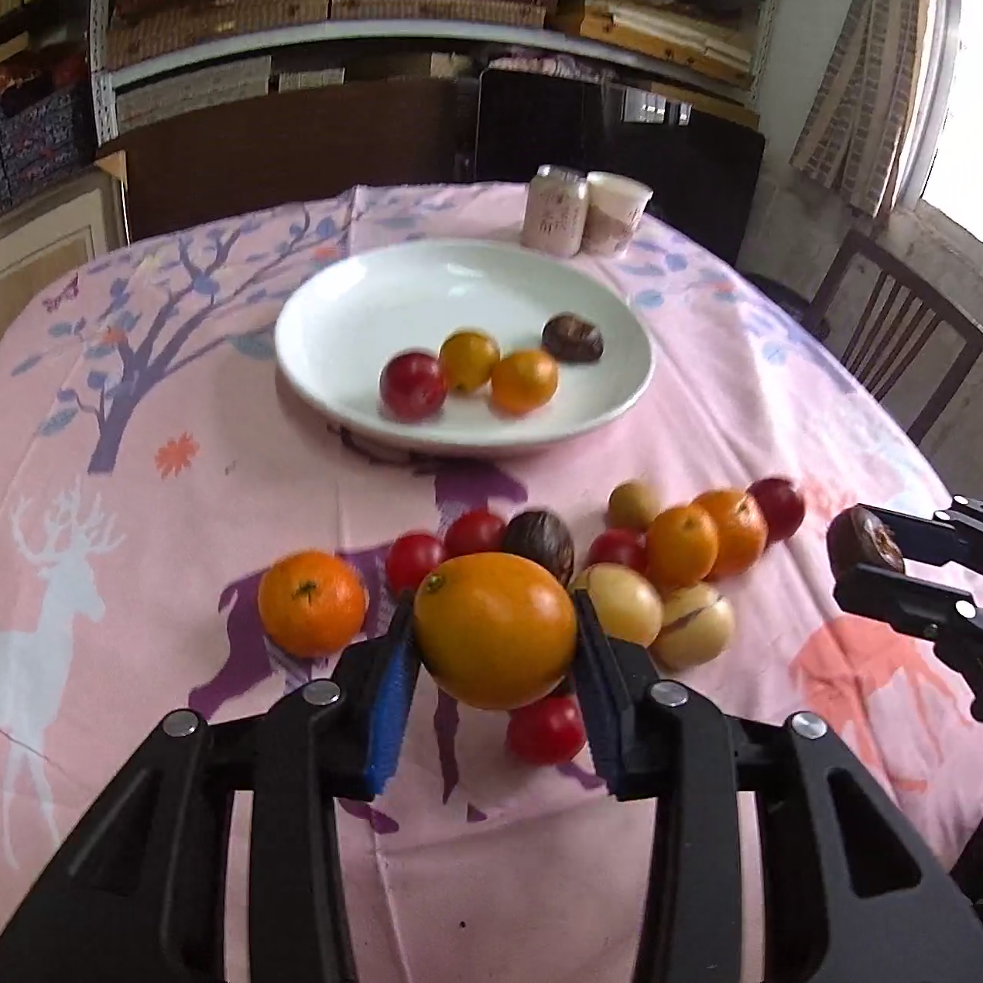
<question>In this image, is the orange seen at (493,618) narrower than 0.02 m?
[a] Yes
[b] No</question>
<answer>[b]</answer>
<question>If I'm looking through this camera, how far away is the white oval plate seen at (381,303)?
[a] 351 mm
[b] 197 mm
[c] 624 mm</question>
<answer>[a]</answer>
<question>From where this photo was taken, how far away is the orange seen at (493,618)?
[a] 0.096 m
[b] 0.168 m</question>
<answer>[a]</answer>
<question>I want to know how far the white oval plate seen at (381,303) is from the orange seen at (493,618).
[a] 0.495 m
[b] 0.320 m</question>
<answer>[b]</answer>
